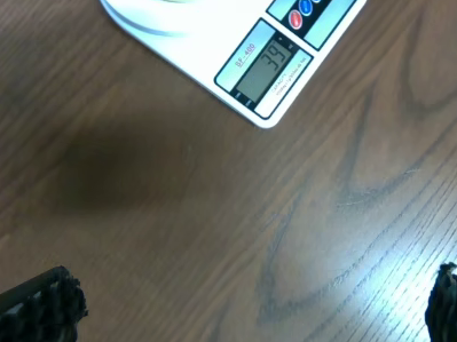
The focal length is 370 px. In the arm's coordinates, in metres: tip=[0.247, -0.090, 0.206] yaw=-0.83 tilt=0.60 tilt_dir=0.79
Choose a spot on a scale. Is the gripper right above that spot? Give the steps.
Scale: pixel (247, 39)
Going straight down, the gripper lands at: (264, 240)
Offset right in the picture ≈ -0.014 m
Offset up in the picture ≈ 0.164 m
Picture right, in the arm's axes = (cos(yaw), sin(yaw)) = (cos(-0.83), sin(-0.83)) = (0.675, -0.738)
Picture up, in the arm's axes = (-sin(yaw), cos(yaw)) = (0.738, 0.675)
Move = offset right × picture right + offset up × picture up = -0.014 × (0.675, -0.738) + 0.164 × (0.738, 0.675) = (0.112, 0.121) m
Goal = tip + move = (0.247, -0.090) + (0.112, 0.121) = (0.359, 0.031) m
Length of the move = √(0.112² + 0.121²) = 0.165 m
Lined up (within 0.02 m)? 0.165 ≥ 0.02, so no
